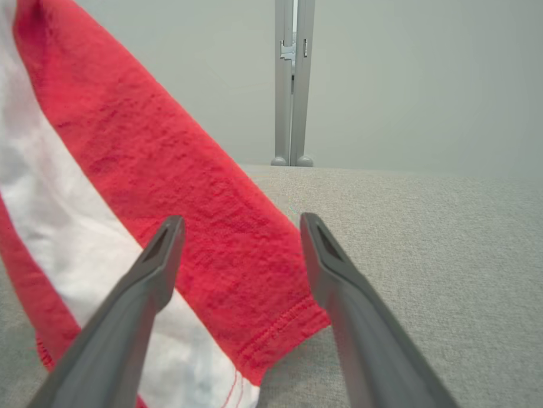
Seen from the camera, of the spot at (342, 297) and the spot at (456, 97) the further one is the spot at (456, 97).
Judging by eye, the spot at (259, 114) is 694 mm from the camera.
When the spot at (225, 352) and the spot at (395, 263) are compared by camera distance, the farther is the spot at (395, 263).
The distance from the camera to the spot at (463, 153) exceeds that to the spot at (446, 280) by 460 mm.
The direct distance between the spot at (225, 352) and the spot at (395, 263) works out to 164 mm.
